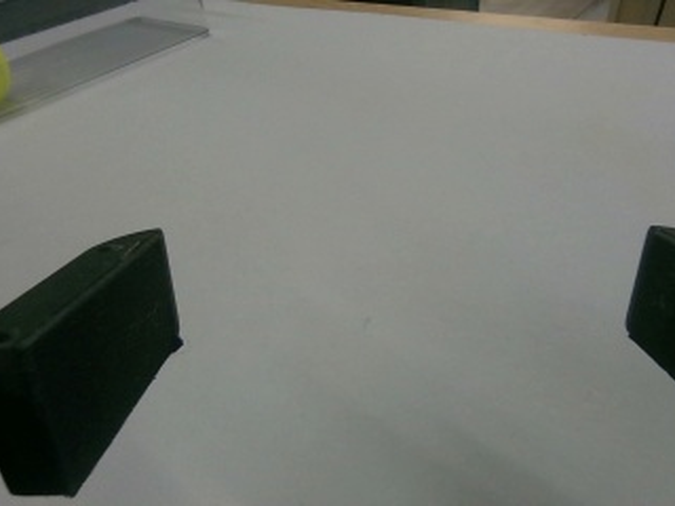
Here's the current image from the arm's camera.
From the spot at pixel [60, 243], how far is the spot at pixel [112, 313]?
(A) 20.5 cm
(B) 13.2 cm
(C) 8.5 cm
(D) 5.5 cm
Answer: A
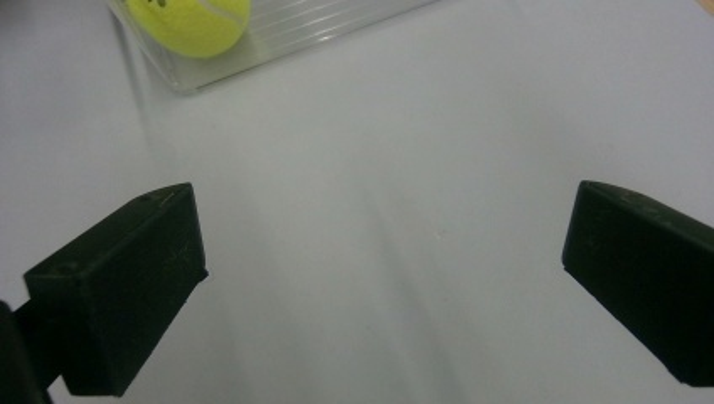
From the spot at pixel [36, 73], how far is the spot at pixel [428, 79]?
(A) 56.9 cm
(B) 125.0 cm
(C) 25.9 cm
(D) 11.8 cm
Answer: C
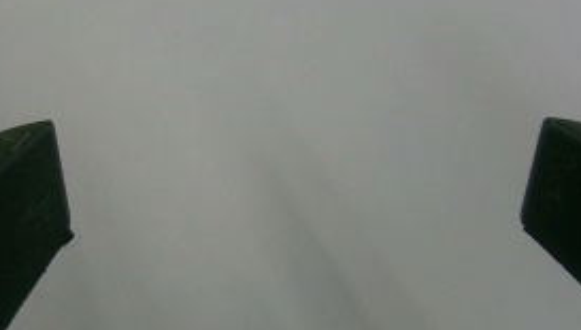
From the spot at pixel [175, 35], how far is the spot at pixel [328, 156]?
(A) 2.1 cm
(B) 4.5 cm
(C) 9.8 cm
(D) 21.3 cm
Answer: C
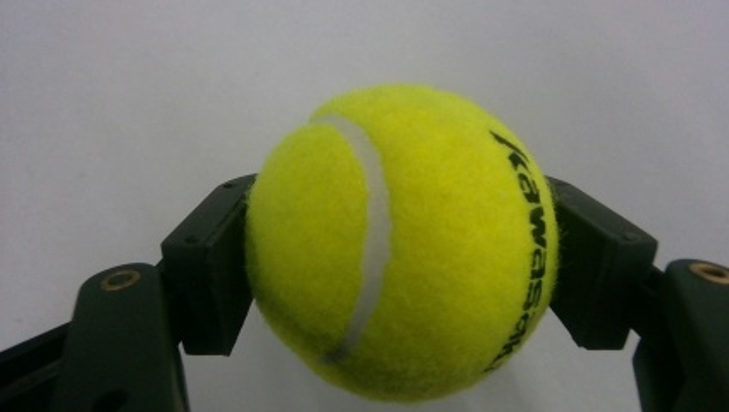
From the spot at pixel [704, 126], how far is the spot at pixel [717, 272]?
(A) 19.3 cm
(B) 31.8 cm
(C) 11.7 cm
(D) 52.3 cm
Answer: C
